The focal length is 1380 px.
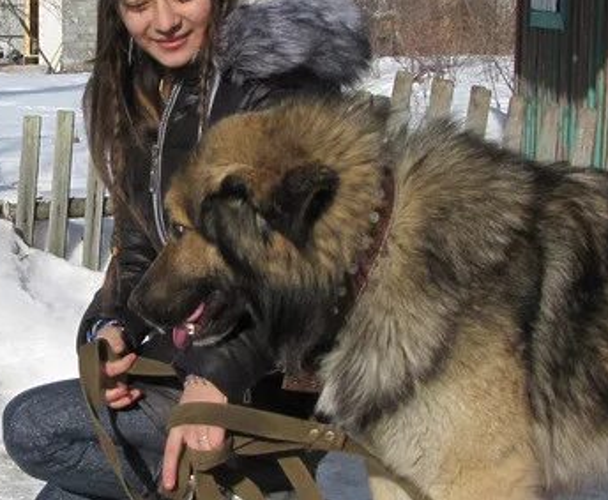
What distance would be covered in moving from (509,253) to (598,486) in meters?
1.99

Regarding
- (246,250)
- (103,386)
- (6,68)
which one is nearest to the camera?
(246,250)

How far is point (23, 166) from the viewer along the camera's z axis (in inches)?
293

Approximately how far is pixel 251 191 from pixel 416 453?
2.17 feet

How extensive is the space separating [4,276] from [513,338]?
12.8 feet

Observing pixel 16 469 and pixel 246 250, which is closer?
pixel 246 250

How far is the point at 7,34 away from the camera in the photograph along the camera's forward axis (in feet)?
126

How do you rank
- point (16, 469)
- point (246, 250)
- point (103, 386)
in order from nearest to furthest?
point (246, 250)
point (103, 386)
point (16, 469)

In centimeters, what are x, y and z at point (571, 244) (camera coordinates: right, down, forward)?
(59, -1, 299)

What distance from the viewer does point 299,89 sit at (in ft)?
10.9

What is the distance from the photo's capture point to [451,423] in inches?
112

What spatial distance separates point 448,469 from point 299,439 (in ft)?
1.44

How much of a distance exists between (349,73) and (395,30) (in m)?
20.3

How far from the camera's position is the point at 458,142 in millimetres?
3056

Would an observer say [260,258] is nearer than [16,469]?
Yes

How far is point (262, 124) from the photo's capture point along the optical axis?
2.89 m

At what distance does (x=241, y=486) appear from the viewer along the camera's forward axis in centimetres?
345

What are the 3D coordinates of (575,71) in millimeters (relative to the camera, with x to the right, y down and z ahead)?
(2022, -1333, 10231)

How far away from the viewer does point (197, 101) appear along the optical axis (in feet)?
11.4

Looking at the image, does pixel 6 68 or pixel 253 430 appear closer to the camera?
pixel 253 430

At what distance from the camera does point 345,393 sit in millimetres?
2945

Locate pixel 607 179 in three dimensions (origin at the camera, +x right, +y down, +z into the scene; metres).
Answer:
(0.71, -0.17, 3.18)

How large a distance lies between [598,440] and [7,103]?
16.9 metres
